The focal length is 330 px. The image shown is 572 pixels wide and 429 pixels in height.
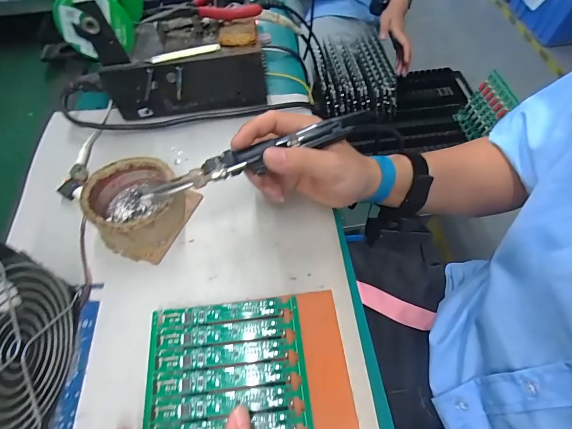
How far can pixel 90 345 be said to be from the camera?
28.1 centimetres

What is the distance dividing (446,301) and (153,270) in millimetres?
347

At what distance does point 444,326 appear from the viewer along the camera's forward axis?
0.40 m

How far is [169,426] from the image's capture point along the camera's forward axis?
0.787ft

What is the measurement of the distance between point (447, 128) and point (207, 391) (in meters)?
0.73

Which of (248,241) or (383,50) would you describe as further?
(383,50)

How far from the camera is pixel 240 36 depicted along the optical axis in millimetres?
370

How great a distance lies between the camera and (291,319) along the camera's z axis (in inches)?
11.11

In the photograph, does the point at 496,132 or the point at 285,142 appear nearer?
the point at 285,142

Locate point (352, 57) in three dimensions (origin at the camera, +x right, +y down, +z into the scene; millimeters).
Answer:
(145, -345, 734)

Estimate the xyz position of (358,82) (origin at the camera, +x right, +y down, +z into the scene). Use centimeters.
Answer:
(14.9, -27.2, 69.0)

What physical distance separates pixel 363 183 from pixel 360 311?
11.7 cm

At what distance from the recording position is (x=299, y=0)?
0.95 m

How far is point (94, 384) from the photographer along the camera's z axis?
266 mm

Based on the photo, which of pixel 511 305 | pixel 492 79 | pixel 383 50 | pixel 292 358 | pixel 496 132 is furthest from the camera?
pixel 383 50

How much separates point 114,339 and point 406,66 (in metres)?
0.71

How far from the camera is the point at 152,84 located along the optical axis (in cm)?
37.6

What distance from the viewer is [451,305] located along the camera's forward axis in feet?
1.33

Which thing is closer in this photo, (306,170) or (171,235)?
(306,170)

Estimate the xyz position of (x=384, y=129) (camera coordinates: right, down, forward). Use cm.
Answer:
(21.9, -18.9, 74.4)

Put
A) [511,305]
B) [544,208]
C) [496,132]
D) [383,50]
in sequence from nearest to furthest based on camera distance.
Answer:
[544,208] → [511,305] → [496,132] → [383,50]

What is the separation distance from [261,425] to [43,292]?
0.611 ft

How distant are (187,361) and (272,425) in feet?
0.26
